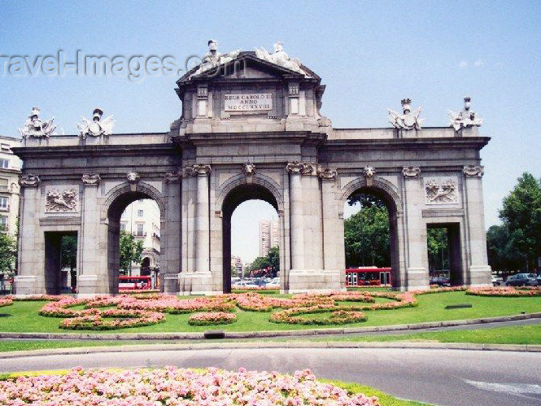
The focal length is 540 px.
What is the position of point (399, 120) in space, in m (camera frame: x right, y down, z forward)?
(10.10, -6.46, 42.94)

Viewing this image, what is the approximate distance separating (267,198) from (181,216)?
308 inches

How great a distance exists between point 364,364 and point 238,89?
2923 centimetres

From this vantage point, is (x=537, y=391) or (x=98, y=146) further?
(x=98, y=146)

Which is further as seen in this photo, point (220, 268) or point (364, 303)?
point (220, 268)

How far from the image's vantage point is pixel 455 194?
42843 mm

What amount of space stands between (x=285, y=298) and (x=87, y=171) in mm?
19443

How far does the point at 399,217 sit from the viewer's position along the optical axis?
139 ft

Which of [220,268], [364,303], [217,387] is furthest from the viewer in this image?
[220,268]

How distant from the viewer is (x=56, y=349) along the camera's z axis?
1908cm

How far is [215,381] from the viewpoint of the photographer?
1084cm

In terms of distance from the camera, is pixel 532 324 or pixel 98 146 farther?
pixel 98 146

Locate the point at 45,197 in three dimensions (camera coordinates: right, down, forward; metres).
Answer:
(-17.95, -0.45, 42.90)

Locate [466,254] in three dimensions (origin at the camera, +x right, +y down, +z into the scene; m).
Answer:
(15.10, 3.94, 42.31)

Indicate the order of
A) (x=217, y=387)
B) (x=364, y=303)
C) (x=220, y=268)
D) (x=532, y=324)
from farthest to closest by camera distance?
(x=220, y=268)
(x=364, y=303)
(x=532, y=324)
(x=217, y=387)

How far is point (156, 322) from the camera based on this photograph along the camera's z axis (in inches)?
1049

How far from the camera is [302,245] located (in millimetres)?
38999

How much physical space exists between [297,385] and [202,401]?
76.5 inches

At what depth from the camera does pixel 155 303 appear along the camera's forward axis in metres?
31.5

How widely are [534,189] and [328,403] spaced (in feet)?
217

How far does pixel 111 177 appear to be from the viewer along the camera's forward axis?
42826mm

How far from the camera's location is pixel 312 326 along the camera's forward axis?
2543cm

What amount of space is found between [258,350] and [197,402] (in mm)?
9591
